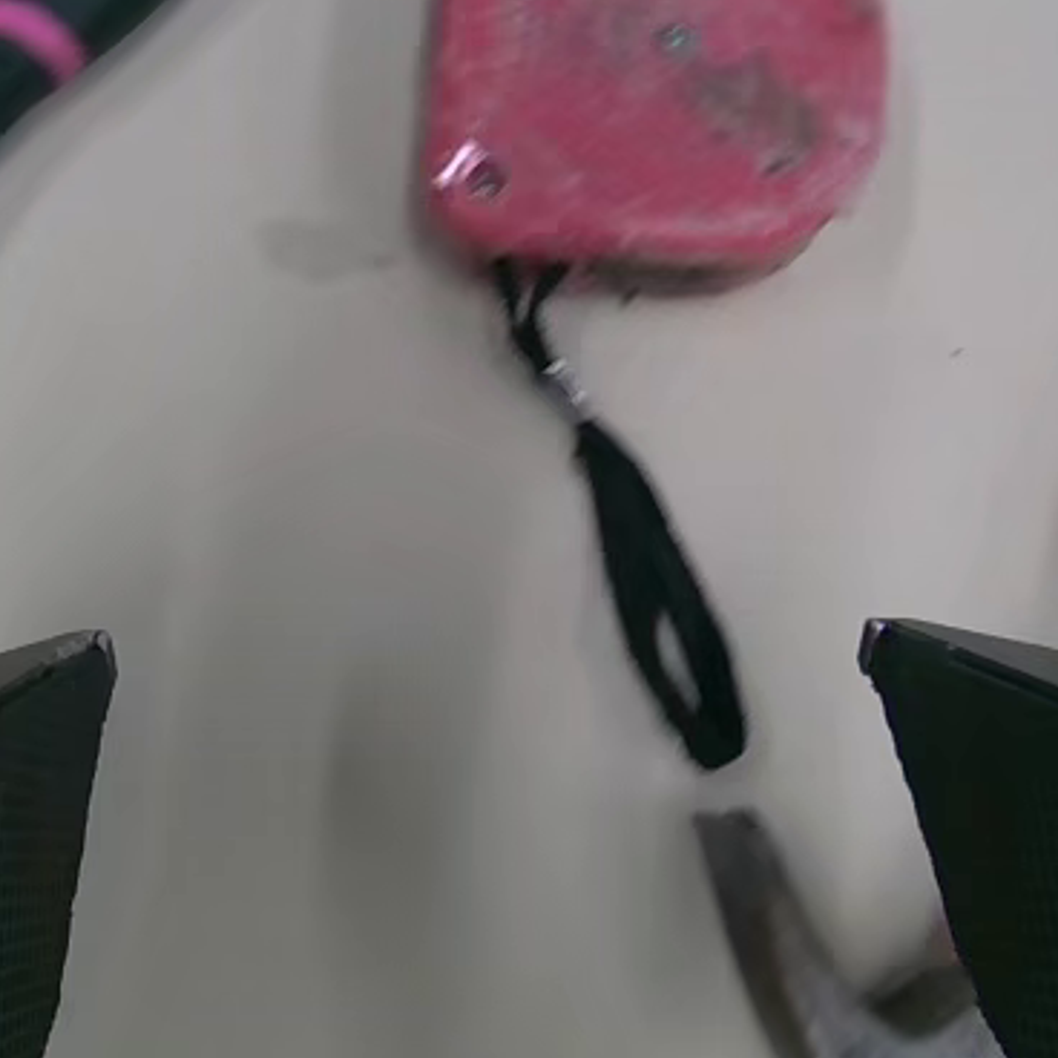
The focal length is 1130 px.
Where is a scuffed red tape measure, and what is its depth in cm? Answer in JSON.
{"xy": [656, 70], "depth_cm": 14.4}
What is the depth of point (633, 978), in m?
0.135
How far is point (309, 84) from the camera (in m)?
0.160
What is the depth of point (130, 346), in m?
0.150
